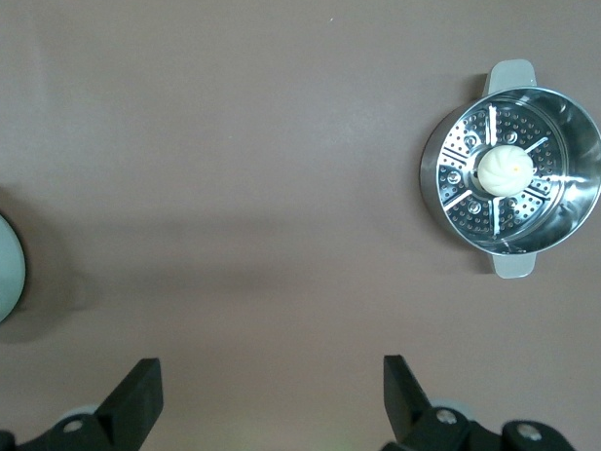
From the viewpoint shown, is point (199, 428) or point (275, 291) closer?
point (275, 291)

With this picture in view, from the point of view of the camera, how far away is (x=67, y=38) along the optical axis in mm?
573

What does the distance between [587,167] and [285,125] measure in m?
0.45

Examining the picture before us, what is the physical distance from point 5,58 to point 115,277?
1.247ft

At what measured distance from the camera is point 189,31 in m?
0.57

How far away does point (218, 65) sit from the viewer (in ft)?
1.88

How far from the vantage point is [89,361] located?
25.88 inches

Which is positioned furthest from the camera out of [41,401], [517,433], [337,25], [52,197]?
[41,401]

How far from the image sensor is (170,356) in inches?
25.67

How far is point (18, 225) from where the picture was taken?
0.62m

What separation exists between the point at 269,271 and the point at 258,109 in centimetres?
25.9

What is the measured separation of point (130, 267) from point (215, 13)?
1.398 ft

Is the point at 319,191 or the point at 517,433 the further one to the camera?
the point at 319,191

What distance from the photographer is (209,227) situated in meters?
0.61

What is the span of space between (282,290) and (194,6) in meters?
0.46

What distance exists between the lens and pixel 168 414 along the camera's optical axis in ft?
2.20

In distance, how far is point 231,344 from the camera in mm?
646

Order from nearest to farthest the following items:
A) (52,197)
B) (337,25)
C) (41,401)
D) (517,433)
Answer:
(517,433), (337,25), (52,197), (41,401)

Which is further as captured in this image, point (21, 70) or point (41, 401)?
point (41, 401)

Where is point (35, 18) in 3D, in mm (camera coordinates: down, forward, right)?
(-316, 570, -405)

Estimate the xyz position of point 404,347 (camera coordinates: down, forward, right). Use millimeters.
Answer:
(208, 641, 178)

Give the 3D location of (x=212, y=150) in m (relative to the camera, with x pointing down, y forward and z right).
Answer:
(-0.119, 0.595, -0.139)

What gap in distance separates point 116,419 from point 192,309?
0.55 m
